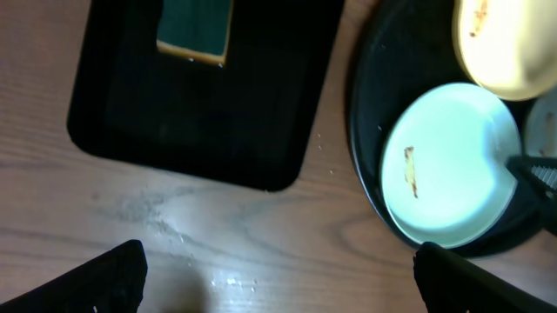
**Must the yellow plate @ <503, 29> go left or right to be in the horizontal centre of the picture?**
Left.

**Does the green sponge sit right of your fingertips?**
No.

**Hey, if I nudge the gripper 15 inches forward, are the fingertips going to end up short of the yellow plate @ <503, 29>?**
No.

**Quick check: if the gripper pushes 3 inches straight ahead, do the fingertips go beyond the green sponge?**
No.

